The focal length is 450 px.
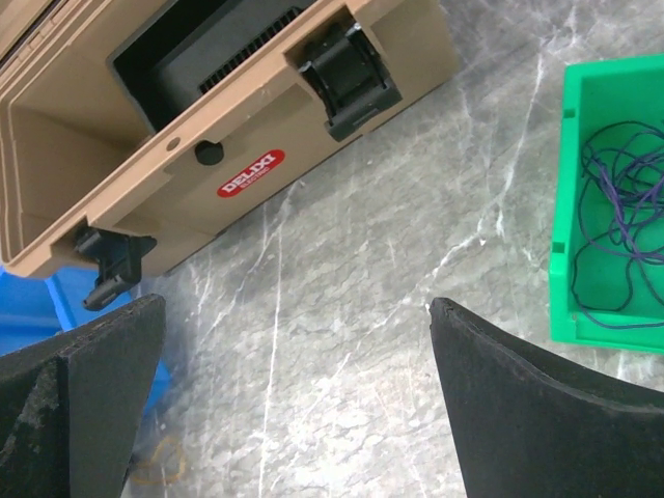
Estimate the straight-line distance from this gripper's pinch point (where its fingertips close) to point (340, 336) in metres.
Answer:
0.282

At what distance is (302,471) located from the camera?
41.3 centimetres

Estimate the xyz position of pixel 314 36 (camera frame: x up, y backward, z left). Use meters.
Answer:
(0.140, -0.295, 0.012)

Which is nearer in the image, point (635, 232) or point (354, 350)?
point (635, 232)

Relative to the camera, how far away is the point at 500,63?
40.6 centimetres

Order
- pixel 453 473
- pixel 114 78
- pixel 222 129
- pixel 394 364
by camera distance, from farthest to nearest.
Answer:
pixel 114 78 > pixel 394 364 > pixel 453 473 > pixel 222 129

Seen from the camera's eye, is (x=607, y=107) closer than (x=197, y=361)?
Yes

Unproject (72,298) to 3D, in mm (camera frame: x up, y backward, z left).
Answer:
(-53, -471, 280)

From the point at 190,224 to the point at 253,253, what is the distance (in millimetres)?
74

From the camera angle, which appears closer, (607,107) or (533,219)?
(607,107)

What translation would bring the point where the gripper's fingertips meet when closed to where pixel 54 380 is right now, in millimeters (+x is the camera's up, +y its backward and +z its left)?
(-7, 66, 41)

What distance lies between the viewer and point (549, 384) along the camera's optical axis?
0.077m

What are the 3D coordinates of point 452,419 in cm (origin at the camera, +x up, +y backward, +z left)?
(-4.8, -12.7, -3.3)

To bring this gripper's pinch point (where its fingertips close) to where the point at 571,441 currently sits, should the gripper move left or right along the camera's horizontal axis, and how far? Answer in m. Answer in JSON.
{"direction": "right", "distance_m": 0.048}

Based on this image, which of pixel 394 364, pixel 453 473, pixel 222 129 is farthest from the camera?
pixel 394 364

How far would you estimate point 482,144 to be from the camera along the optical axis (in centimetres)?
39.9

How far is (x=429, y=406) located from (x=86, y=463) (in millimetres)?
320

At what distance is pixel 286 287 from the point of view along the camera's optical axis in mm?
462

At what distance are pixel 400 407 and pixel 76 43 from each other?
0.479 meters

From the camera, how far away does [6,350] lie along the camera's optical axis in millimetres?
529

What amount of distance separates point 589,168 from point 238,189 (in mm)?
304

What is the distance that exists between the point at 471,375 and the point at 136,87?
48.6 cm

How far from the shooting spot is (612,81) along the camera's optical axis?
29.6 centimetres

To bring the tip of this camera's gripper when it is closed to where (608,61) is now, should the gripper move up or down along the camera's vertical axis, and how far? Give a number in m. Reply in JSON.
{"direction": "up", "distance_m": 0.137}

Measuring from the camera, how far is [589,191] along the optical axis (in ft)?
1.148

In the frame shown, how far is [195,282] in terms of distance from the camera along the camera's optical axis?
1.706ft

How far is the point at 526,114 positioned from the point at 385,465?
0.320 m
